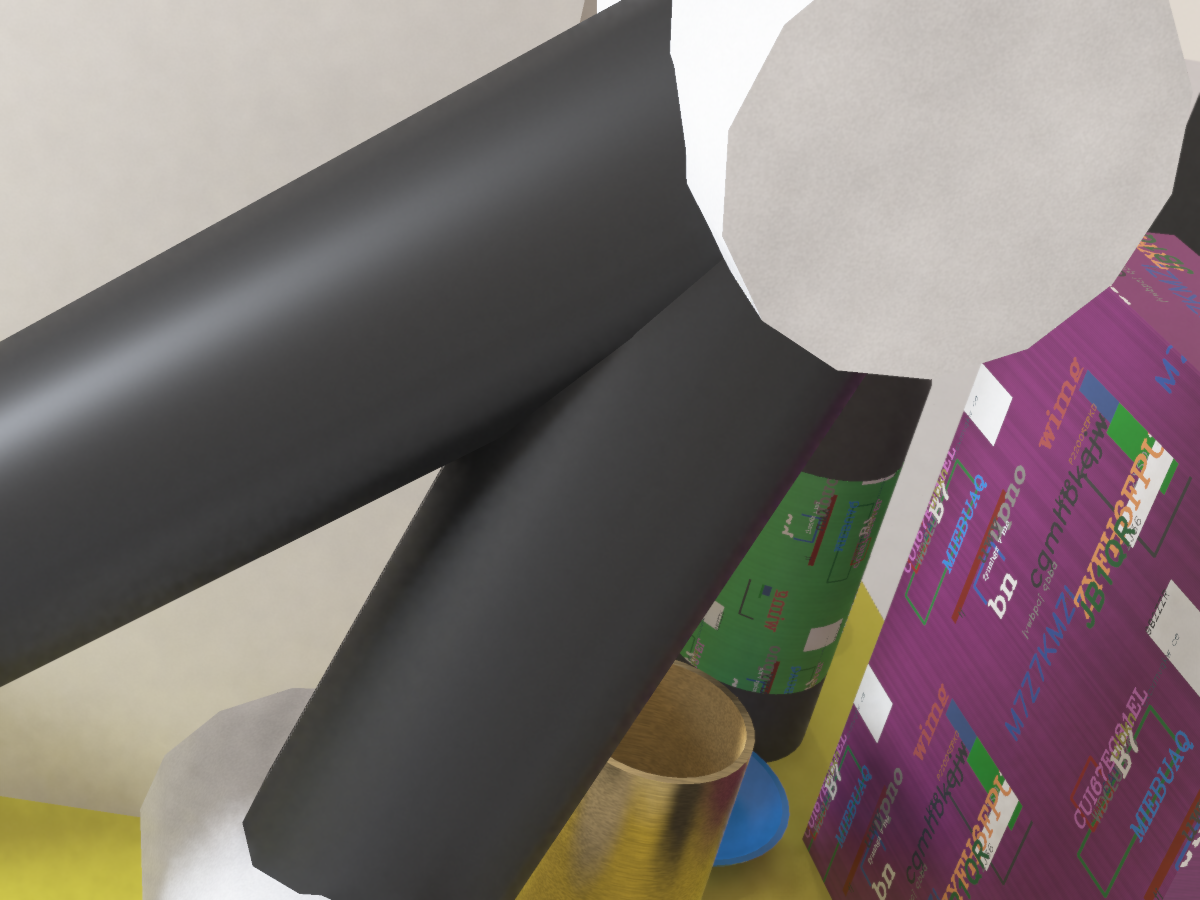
How do the spot at pixel (236, 693) and the spot at pixel (883, 555) compare, which is closer to the camera?

The spot at pixel (236, 693).

Let me know the depth of the spot at pixel (983, 200). (in mm)

Around 351 mm.

Along the viewing direction, how far away is the spot at pixel (655, 697) (mm)?

Around 652 mm.

How far is the spot at pixel (770, 24) from where the picture was taken (mm)?

Around 326 mm.

